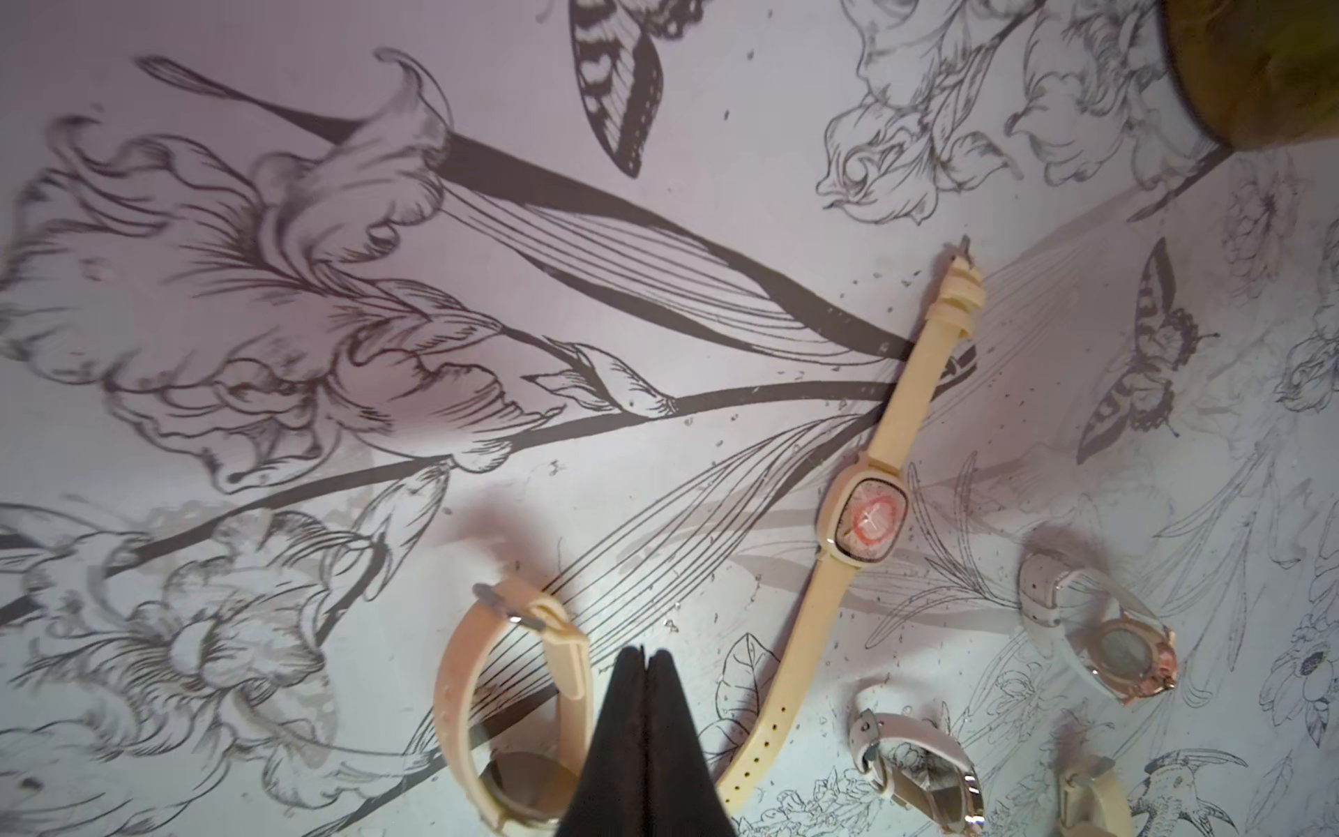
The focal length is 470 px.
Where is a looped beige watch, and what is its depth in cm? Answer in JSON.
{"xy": [1123, 652], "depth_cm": 21.1}
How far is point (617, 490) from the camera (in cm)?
14.8
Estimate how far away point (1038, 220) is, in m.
0.175
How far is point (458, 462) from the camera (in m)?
0.133
